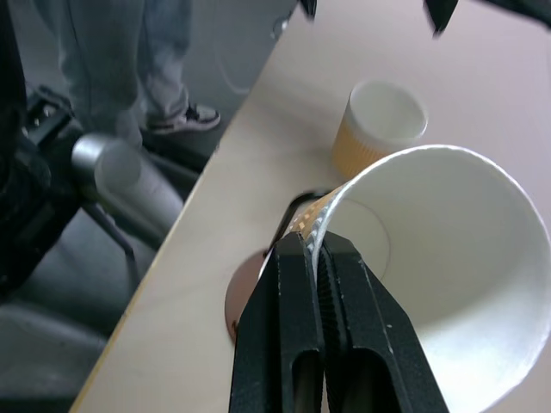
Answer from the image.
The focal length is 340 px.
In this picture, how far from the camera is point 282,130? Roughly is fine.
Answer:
Around 370mm
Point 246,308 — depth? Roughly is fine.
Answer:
Around 67mm
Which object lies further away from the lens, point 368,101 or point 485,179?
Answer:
Point 368,101
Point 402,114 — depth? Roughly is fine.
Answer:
Around 311mm
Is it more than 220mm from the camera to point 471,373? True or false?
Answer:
False
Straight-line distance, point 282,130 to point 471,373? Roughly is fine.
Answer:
Around 307mm
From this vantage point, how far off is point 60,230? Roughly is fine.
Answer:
Around 387mm
